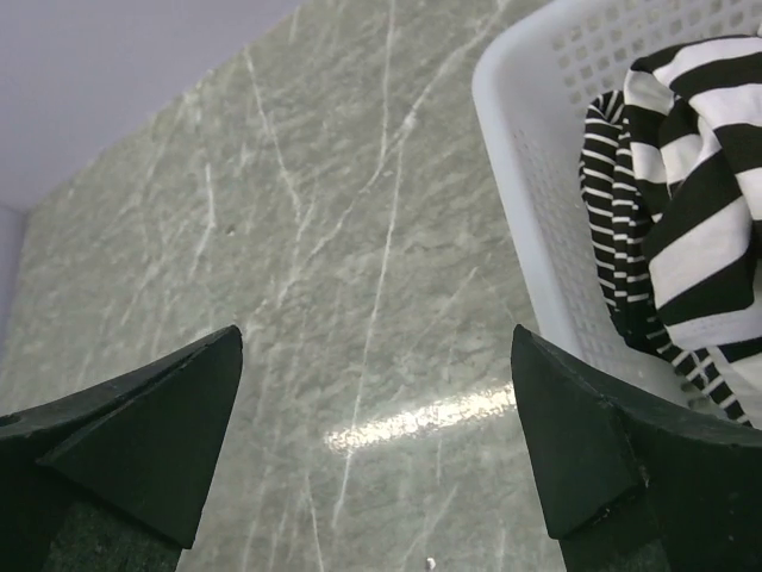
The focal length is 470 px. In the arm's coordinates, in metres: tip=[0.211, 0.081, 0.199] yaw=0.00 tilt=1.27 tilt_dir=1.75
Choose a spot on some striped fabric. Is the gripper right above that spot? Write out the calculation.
Striped fabric: at (617, 213)
Where the gripper would land: (535, 399)
Offset right in the image ≈ 0.070 m
Offset up in the image ≈ 0.082 m
Image right, in the arm's axes = (cos(yaw), sin(yaw)) = (cos(0.00), sin(0.00)) = (1.000, 0.000)
Image up, in the arm's axes = (-sin(yaw), cos(yaw)) = (0.000, 1.000)
Move = offset right × image right + offset up × image up = 0.070 × (1.000, 0.000) + 0.082 × (0.000, 1.000) = (0.070, 0.082) m
Target = tip + move = (0.211, 0.081) + (0.070, 0.082) = (0.281, 0.163) m
Distance to move = √(0.070² + 0.082²) = 0.108 m
Lined up (within 0.02 m)? 0.108 ≥ 0.02, so no
